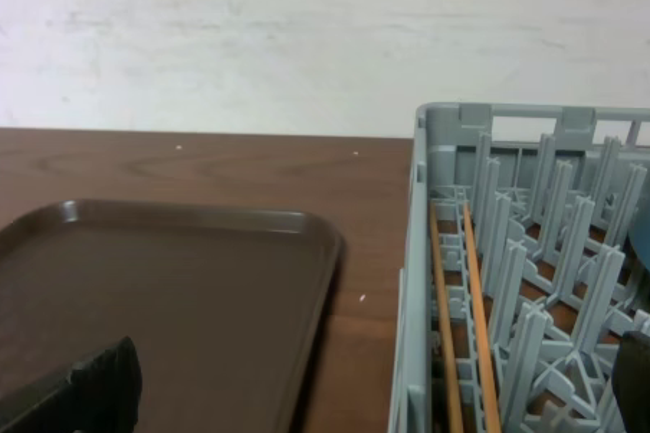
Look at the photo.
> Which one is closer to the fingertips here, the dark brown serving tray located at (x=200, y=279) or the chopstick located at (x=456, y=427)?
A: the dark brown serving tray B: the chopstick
B
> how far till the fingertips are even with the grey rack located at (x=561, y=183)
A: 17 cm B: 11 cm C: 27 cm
C
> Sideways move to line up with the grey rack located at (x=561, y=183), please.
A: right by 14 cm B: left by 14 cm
A
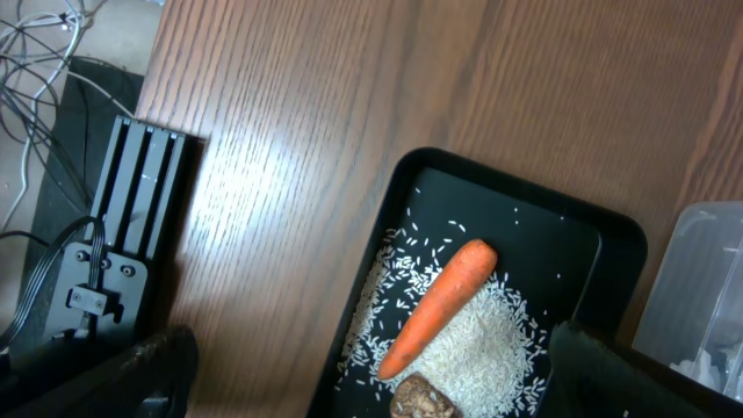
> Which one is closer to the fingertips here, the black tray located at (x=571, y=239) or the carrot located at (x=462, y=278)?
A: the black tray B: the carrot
B
